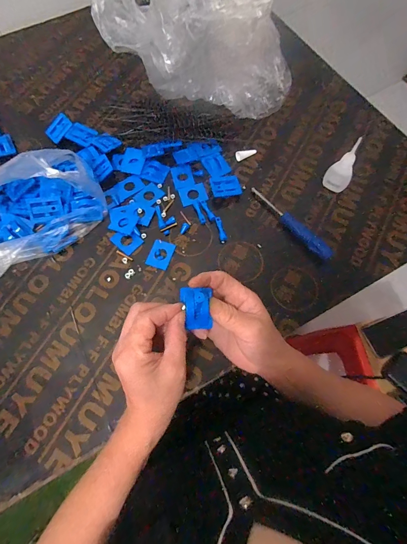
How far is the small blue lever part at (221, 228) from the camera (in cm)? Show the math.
Opposite edges: (217, 216), (224, 243)
Actual size across the view ~ 4.0 cm
Size in pixels = sqrt((224 - 217)**2 + (243 - 216)**2) = 28 px
Focal length ~ 290 px
Depth = focal length * actual size / size in pixels = 290 * 4.0 / 28 = 41.4 cm
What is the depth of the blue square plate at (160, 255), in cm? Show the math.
Opposite edges: (166, 241), (155, 268)
Actual size across the view ~ 4.1 cm
Size in pixels = sqrt((166 - 155)**2 + (268 - 241)**2) = 29 px
Depth = focal length * actual size / size in pixels = 290 * 4.1 / 29 = 41.0 cm
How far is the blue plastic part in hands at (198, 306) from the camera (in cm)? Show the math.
Opposite edges: (192, 287), (192, 331)
Actual size across the view ~ 4.7 cm
Size in pixels = 331 - 287 = 44 px
Depth = focal length * actual size / size in pixels = 290 * 4.7 / 44 = 31.0 cm
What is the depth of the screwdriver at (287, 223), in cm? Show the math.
Opposite edges: (251, 191), (332, 256)
Actual size across the view ~ 15.1 cm
Size in pixels = sqrt((332 - 251)**2 + (256 - 191)**2) = 104 px
Depth = focal length * actual size / size in pixels = 290 * 15.1 / 104 = 42.1 cm
